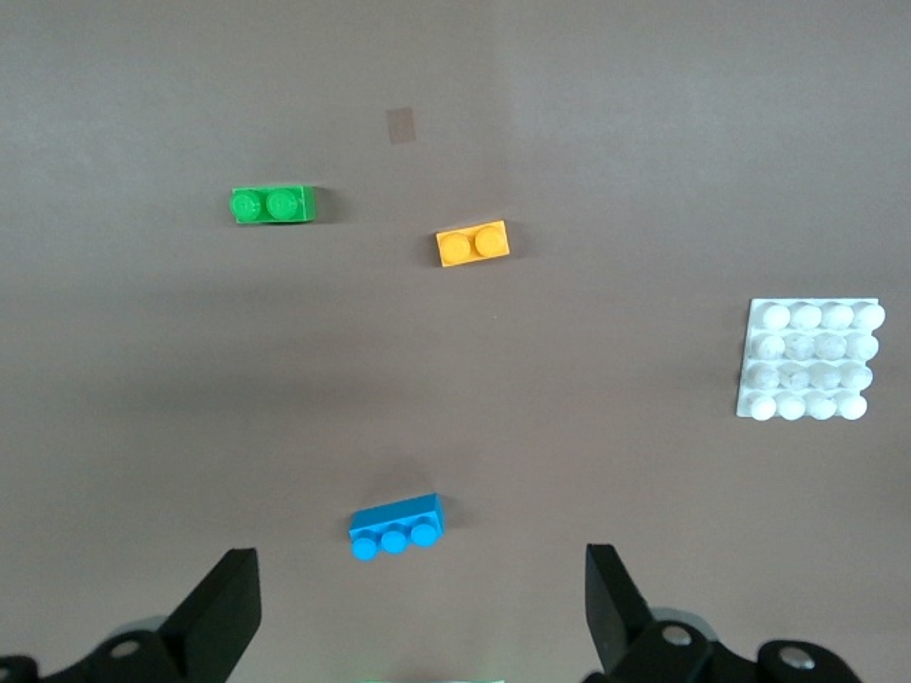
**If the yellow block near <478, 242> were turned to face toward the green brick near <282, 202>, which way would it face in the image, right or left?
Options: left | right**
left

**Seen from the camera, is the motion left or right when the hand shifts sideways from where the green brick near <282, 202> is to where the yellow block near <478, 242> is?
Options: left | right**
right

